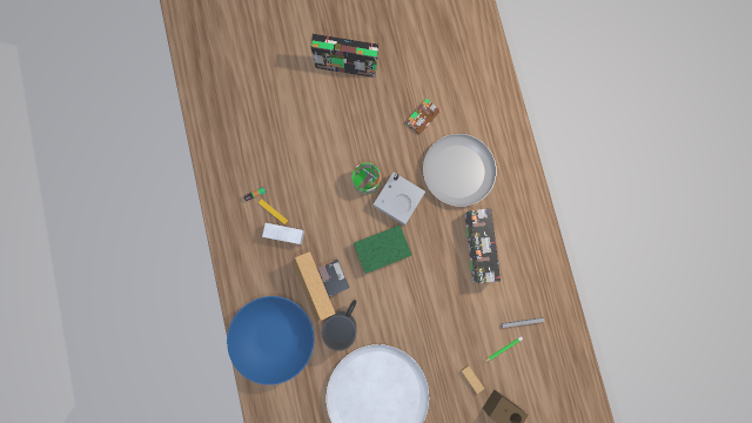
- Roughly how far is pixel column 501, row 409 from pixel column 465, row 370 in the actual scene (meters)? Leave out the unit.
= 0.10
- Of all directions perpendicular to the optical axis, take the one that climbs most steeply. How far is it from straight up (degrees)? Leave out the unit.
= 83
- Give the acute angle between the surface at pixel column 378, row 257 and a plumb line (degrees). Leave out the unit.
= 90
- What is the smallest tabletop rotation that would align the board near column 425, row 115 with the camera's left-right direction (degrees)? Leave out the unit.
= 49
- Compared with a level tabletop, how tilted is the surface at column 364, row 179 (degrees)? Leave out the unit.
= 0
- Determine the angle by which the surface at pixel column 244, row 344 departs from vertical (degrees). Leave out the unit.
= 51
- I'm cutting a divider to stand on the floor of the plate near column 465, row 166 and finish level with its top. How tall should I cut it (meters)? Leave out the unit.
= 0.02
